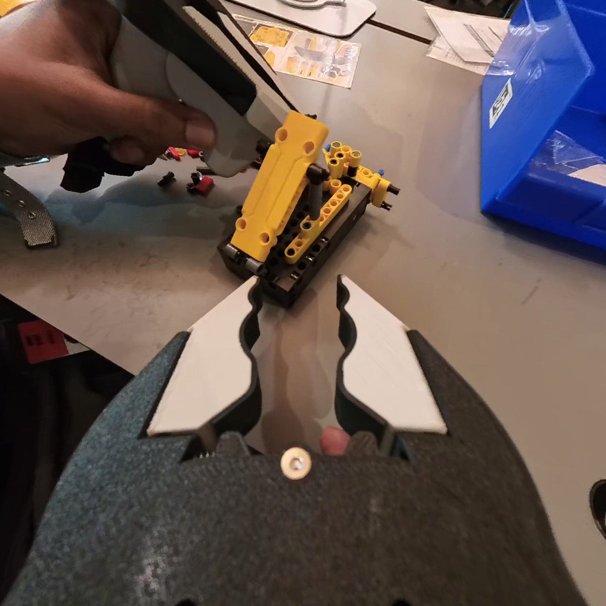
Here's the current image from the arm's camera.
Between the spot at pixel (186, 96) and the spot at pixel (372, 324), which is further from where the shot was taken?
The spot at pixel (186, 96)

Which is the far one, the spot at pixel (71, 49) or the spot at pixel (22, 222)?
The spot at pixel (22, 222)

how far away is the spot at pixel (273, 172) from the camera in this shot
5.1 inches

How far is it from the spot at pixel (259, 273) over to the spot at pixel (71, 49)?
5.4 inches

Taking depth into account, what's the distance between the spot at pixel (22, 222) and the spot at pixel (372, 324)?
9.5 inches

